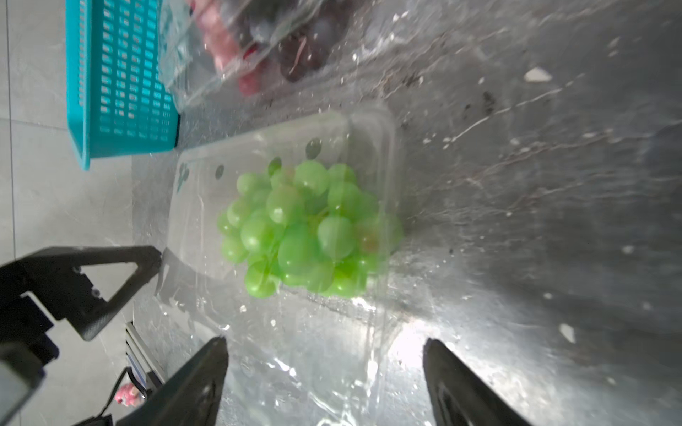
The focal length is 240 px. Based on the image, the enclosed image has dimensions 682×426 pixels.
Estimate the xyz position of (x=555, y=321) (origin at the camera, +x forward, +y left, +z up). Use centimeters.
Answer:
(10.5, -10.0, -4.4)

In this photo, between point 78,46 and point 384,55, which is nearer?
point 384,55

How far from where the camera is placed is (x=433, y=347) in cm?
8.9

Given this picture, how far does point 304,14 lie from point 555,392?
19.8cm

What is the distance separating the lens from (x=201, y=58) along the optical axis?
0.515 ft

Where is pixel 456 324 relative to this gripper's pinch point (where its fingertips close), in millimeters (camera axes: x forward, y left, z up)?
(34, -69, -5)

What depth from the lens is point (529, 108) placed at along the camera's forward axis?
109mm

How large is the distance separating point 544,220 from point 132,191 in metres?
0.70

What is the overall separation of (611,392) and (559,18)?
0.14m

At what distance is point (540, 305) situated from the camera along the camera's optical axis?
0.11 meters

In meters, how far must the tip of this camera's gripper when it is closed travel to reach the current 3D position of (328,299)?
0.09

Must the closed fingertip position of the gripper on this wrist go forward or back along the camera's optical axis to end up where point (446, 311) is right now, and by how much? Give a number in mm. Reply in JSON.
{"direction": "forward", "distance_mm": 37}

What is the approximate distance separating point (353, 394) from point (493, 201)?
0.501 ft

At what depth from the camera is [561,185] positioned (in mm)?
103

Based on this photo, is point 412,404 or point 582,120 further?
point 412,404

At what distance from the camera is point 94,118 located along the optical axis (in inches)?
10.89

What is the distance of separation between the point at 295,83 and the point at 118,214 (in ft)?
2.06

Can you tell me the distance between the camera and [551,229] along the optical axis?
0.10 meters

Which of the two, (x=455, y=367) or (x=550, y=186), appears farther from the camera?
(x=550, y=186)

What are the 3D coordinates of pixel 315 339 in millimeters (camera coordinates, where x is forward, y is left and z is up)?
(195, 10, -95)

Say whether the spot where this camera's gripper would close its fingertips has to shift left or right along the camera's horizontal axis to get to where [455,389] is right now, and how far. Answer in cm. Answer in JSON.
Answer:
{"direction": "right", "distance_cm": 3.9}

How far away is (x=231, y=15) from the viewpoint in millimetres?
130

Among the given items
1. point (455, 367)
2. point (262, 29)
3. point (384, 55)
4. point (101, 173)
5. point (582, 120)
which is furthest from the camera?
point (101, 173)

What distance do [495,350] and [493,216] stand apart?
0.06 meters

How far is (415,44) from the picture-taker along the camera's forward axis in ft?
0.46

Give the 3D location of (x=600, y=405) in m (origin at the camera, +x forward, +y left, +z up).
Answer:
(0.097, -0.110, -0.072)

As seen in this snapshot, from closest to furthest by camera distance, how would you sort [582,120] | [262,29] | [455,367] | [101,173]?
[455,367]
[582,120]
[262,29]
[101,173]
